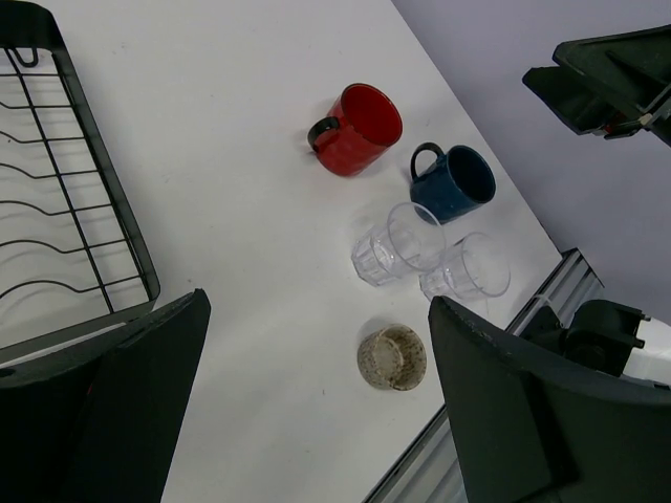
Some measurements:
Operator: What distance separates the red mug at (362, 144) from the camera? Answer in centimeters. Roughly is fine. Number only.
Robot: 48
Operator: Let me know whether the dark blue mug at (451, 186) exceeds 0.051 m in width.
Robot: yes
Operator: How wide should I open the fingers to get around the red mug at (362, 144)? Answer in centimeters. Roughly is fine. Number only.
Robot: 8
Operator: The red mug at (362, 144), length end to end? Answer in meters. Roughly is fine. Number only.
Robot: 0.12
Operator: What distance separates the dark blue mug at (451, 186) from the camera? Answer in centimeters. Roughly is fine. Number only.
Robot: 53
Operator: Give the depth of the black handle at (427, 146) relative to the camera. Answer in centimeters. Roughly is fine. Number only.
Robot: 55
